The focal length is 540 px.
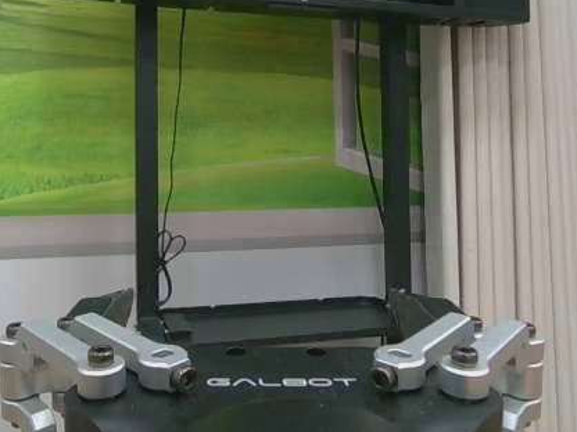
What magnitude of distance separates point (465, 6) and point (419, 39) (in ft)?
0.690

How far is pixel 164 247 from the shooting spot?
1126mm

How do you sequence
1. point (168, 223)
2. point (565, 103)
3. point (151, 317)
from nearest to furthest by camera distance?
point (151, 317) < point (168, 223) < point (565, 103)

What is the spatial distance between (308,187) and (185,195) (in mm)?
274

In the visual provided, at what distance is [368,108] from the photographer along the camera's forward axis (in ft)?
4.071

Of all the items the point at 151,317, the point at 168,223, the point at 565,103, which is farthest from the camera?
the point at 565,103

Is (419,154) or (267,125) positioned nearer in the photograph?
(267,125)

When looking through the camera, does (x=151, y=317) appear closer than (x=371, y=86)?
Yes

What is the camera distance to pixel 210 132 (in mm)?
1138

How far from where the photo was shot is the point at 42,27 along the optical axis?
1.023 metres

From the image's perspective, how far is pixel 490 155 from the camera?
118.7cm

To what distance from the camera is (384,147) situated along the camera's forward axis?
116.6cm

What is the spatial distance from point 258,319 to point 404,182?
41.9 cm

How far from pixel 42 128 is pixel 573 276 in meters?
1.171

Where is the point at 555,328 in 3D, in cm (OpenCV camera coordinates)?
(57.1, 24.1, 124.3)

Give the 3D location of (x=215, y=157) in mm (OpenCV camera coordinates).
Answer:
(-157, -126, 1146)

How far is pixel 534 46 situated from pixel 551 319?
1.943 feet

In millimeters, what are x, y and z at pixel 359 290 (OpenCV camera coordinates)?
(158, 166, 1262)

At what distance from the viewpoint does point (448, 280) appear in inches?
46.52

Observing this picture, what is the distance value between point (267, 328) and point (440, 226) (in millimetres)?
469

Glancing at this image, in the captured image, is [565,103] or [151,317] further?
[565,103]

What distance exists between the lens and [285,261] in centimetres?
120.6

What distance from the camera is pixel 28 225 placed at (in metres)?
1.039
